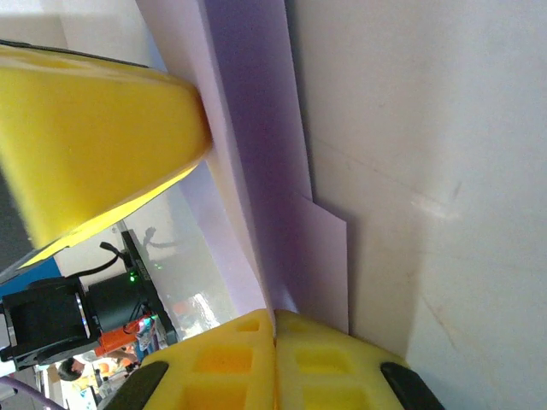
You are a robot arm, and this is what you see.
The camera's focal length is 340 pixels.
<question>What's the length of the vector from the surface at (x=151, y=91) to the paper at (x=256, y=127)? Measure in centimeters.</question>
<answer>around 2.4 cm</answer>
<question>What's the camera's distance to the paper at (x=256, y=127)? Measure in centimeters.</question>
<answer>around 7.7 cm</answer>
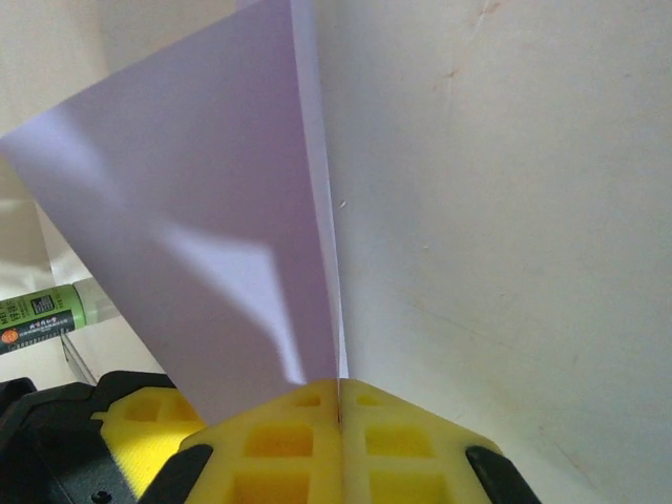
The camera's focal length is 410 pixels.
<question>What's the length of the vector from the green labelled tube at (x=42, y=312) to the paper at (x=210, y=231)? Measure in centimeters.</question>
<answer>around 38.1 cm</answer>
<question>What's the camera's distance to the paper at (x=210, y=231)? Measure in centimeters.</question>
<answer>around 12.2 cm</answer>
